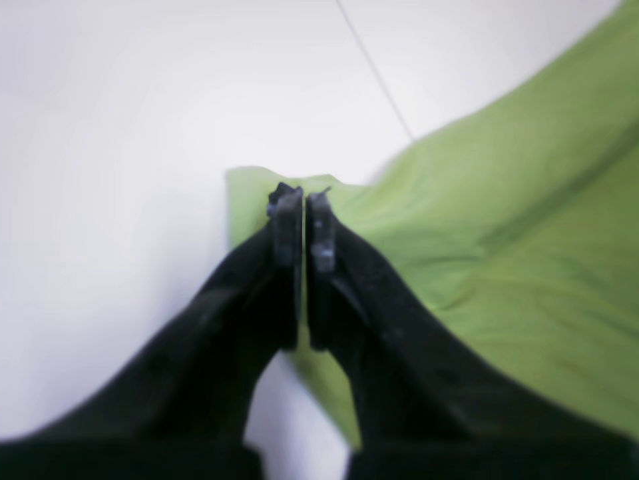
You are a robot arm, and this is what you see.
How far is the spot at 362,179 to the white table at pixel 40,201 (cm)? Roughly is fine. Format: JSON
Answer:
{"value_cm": 21}
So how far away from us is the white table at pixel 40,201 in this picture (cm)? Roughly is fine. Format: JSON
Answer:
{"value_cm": 23}
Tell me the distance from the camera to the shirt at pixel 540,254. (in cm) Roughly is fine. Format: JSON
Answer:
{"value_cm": 23}
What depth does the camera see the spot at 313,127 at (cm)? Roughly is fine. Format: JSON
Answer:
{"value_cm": 25}
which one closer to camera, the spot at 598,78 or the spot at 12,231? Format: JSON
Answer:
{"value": "spot at 12,231"}
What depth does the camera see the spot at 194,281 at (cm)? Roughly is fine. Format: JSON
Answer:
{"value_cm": 22}
